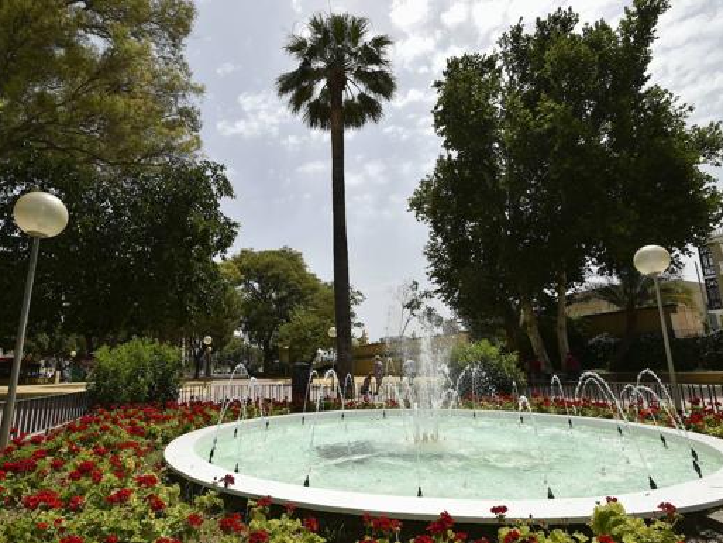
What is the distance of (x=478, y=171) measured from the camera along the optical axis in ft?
82.4

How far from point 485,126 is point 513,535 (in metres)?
23.4

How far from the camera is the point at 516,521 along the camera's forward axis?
3666 mm

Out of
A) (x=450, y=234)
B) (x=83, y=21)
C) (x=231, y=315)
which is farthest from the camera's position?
(x=231, y=315)

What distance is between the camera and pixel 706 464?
246 inches

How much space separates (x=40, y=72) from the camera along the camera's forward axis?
1495 cm

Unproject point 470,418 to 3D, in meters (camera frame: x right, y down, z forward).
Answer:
(2.41, 3.28, 10.89)

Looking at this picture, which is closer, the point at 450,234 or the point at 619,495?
the point at 619,495

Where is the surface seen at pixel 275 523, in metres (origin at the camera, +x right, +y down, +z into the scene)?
(-0.64, 1.86, 3.51)

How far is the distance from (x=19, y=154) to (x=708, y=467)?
21710 millimetres

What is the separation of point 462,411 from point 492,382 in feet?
17.5

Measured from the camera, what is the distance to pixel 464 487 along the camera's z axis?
5305 millimetres

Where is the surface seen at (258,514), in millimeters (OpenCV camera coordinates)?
(-810, 1900, 3719)

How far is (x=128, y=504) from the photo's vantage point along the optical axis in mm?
3828

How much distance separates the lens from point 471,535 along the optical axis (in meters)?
3.75

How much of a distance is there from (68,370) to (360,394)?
120ft

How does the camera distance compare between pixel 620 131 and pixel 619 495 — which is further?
pixel 620 131

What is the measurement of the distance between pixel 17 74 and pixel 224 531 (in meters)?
16.8

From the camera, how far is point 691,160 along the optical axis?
20647 mm

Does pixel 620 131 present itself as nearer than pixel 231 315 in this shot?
Yes

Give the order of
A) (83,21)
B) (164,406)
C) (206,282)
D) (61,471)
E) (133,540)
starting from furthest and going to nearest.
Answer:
(206,282), (83,21), (164,406), (61,471), (133,540)

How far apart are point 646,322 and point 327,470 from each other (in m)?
29.3

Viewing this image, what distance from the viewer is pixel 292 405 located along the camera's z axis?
12.1 meters
